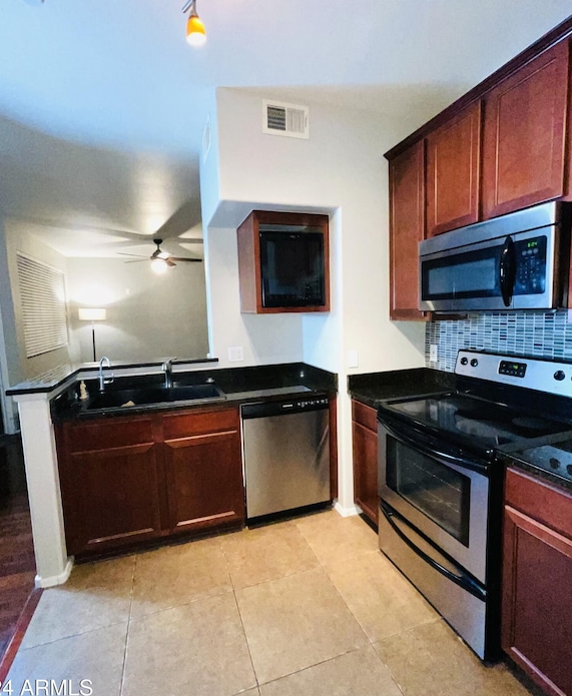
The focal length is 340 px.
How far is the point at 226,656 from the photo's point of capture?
1525 millimetres

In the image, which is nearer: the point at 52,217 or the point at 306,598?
the point at 306,598

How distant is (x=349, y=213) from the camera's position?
2.20 meters

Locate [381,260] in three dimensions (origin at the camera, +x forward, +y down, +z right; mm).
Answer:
(2321, -606, 655)

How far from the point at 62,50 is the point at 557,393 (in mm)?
2784

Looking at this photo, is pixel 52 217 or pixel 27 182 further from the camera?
pixel 52 217

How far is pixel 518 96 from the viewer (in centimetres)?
142

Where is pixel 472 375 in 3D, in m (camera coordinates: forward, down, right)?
(2.06, 0.16, 1.12)

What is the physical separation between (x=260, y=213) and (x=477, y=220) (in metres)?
1.21

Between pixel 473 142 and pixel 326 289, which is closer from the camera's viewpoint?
pixel 473 142

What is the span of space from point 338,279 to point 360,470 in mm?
1300

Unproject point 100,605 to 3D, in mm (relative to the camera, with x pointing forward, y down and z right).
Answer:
(1803, 1310, -948)

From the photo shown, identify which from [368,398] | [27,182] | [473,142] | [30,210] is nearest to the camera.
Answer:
[473,142]

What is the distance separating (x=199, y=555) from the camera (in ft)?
7.01

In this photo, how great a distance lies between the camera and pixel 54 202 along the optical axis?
363 centimetres

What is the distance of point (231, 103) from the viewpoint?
1839mm

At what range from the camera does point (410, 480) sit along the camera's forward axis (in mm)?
1793

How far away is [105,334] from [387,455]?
6.13 m

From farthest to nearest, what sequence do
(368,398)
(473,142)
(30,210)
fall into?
(30,210), (368,398), (473,142)

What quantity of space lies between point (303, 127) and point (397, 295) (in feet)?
3.96

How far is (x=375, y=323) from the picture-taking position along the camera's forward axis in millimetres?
2374

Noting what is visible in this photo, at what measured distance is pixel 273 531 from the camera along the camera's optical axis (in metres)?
2.34

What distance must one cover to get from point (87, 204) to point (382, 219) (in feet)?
10.8
